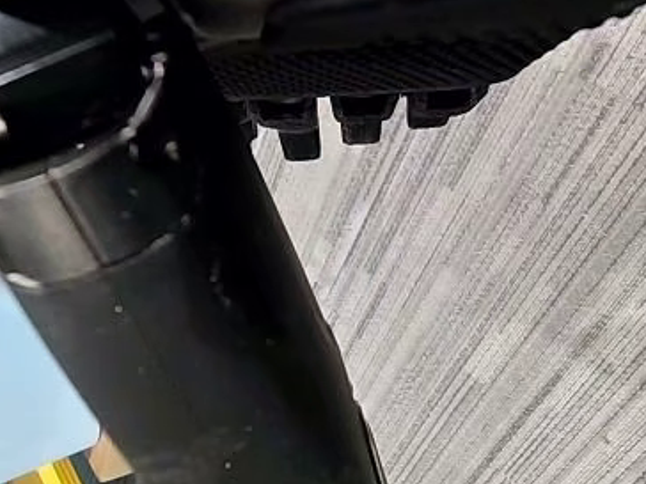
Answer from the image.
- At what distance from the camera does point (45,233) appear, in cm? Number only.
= 6.2
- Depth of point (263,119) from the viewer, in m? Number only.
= 0.102
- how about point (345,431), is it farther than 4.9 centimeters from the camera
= yes
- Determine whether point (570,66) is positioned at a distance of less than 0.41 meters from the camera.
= no
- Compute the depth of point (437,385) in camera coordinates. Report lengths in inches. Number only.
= 29.4
